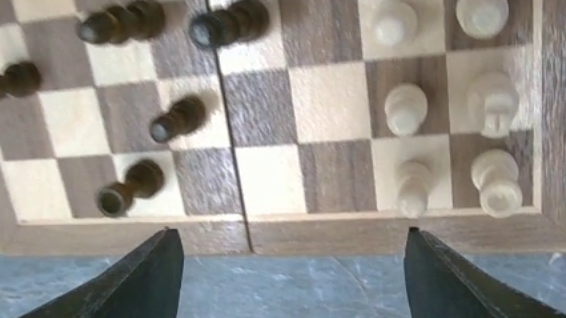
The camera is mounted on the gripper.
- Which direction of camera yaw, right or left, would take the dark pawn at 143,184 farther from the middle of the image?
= right
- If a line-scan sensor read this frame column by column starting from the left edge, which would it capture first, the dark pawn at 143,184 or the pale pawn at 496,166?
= the dark pawn
